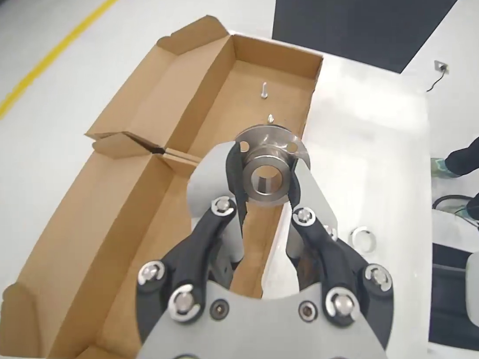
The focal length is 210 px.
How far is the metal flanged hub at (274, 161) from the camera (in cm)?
13.1
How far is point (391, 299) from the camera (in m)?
0.066
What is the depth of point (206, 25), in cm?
47.4
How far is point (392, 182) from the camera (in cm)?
41.1
